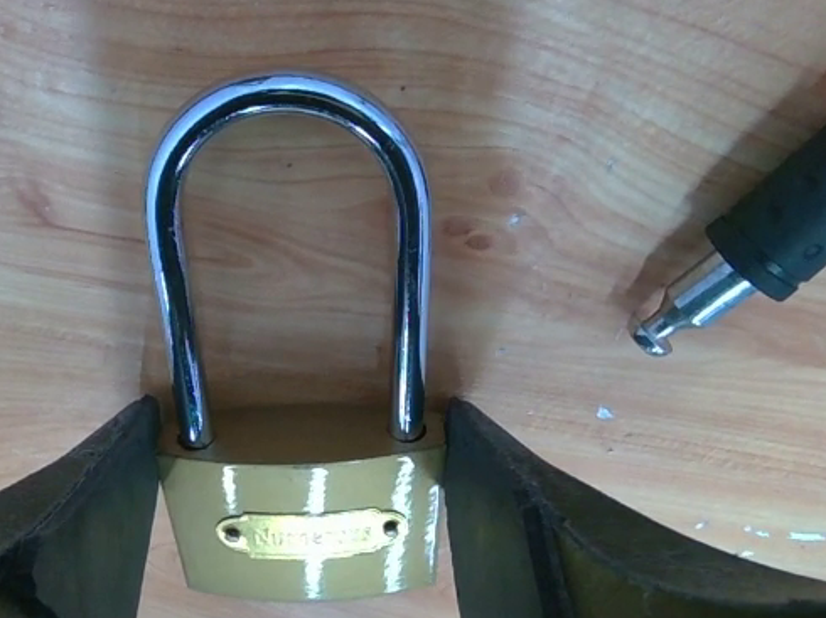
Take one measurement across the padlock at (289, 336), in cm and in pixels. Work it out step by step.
Actual size ≈ 4.7 cm
Edge pixels: (168, 343), (425, 330)
Size in pixels = √((425 − 168)² + (343 − 330)²) = 257 px
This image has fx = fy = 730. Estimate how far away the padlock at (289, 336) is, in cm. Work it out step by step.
Distance = focal length × actual size ÷ size in pixels = 730 × 4.7 ÷ 257 = 13.4 cm
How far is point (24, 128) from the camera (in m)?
0.115
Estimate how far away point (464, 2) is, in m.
0.103
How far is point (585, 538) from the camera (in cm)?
8.1
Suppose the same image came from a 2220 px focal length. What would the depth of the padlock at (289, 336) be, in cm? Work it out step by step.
Distance = focal length × actual size ÷ size in pixels = 2220 × 4.7 ÷ 257 = 40.6 cm
